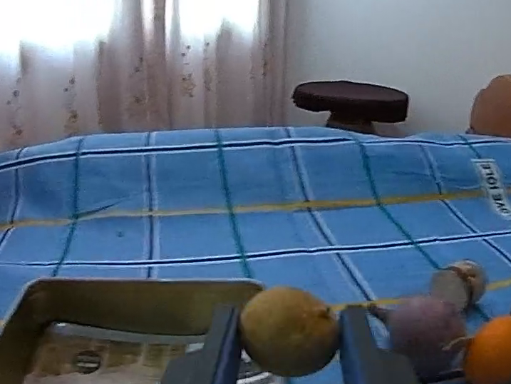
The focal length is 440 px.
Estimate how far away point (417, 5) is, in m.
2.288
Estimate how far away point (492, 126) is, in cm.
168.0
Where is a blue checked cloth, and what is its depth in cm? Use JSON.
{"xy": [347, 218], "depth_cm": 42.7}
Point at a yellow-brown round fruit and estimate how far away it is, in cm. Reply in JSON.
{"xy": [288, 327], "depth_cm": 10.8}
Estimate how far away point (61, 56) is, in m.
1.093
